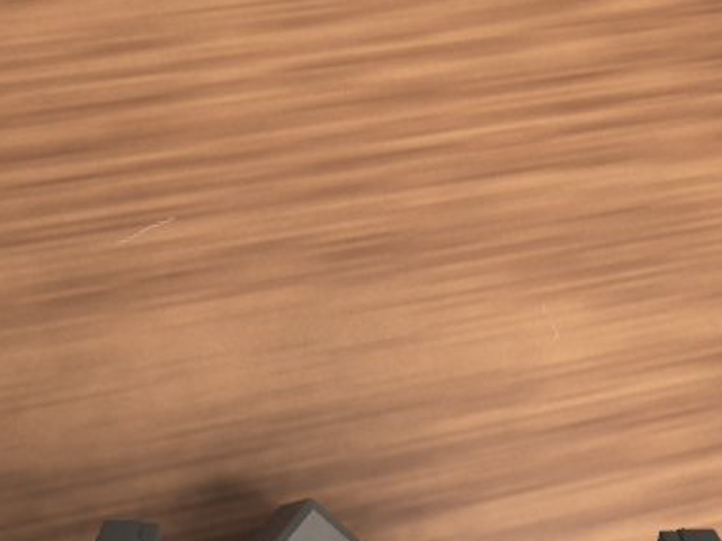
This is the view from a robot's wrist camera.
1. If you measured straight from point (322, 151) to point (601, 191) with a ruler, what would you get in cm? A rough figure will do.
7 centimeters
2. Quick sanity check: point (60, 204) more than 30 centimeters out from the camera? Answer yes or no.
no
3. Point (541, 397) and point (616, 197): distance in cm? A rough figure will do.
5 centimeters
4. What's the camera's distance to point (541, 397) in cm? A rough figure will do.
21 centimeters
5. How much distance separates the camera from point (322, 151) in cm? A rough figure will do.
22 centimeters
